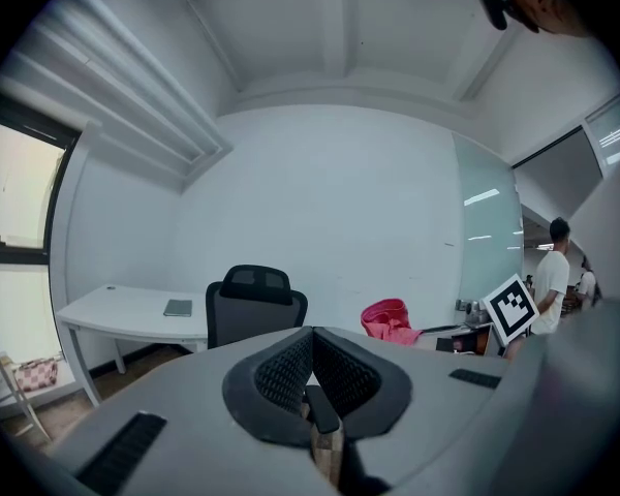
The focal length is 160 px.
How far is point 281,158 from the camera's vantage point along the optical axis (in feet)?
3.660

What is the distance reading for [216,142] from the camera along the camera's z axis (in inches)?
42.49

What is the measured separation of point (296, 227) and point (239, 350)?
1006 mm

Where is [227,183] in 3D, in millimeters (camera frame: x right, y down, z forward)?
(-687, -543, 1167)

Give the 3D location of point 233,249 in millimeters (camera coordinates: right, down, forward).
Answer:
(-582, 11, 1109)

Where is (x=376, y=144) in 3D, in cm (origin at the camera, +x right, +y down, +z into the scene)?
(51.5, -81.0, 102.6)

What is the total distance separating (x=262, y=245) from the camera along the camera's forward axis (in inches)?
42.46

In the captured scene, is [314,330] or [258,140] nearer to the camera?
[314,330]

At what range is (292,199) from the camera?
1075mm

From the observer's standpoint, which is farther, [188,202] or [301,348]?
[188,202]

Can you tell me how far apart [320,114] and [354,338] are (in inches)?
62.78

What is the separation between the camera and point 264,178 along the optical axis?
1.122m

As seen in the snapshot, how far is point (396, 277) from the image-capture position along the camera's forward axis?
941 mm

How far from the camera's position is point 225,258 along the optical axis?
1.111 metres

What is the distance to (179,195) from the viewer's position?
123.8 centimetres

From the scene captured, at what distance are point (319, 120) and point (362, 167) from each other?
587mm

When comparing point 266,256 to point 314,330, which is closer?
point 314,330

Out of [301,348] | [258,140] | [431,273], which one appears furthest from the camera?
[258,140]

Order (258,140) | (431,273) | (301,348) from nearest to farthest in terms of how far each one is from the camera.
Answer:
1. (301,348)
2. (431,273)
3. (258,140)

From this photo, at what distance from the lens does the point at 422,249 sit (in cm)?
92.9

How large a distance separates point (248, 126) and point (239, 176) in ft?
1.812

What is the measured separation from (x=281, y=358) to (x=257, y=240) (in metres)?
1.083

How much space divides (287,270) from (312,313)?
33.8 centimetres
